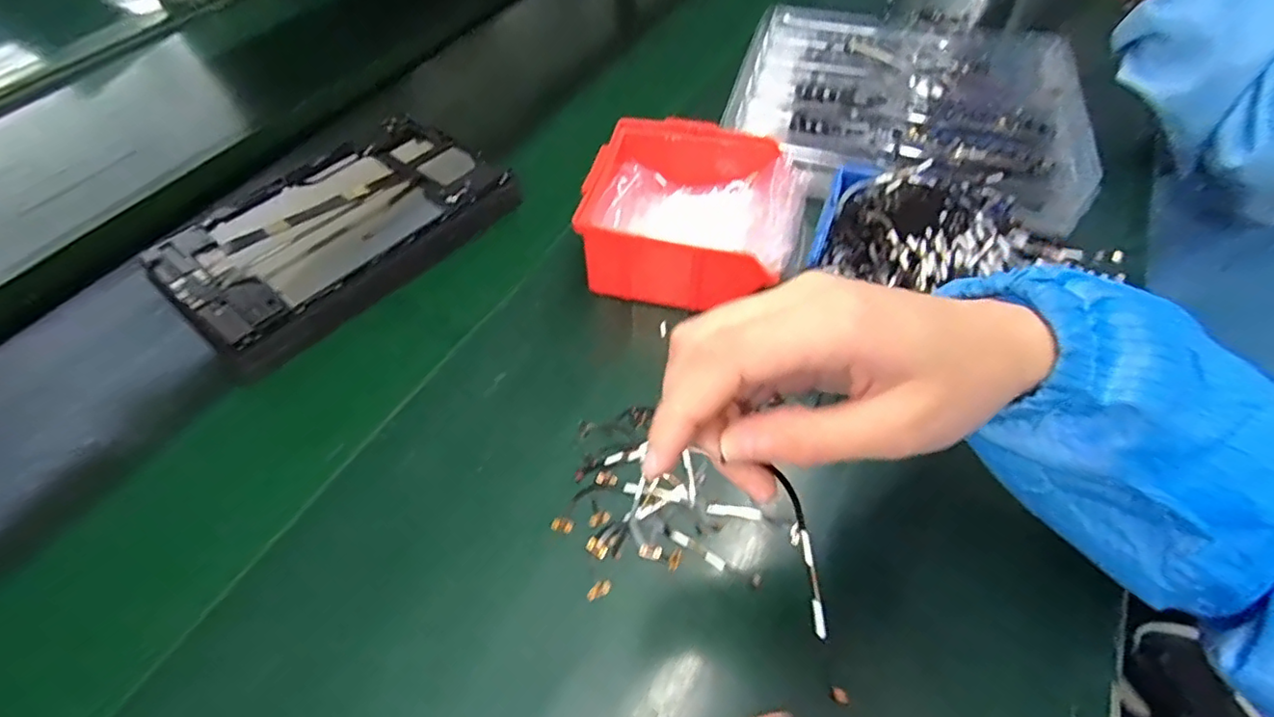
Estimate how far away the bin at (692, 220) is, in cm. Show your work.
Edge pixels: (571, 217), (799, 217)
Physical size ≈ 16.3 cm
Size in pixels = 799 - 571 = 228 px
Focal length ≈ 600 px
Distance = focal length * physical size / size in pixels = 600 * 16.3 / 228 = 42.9 cm
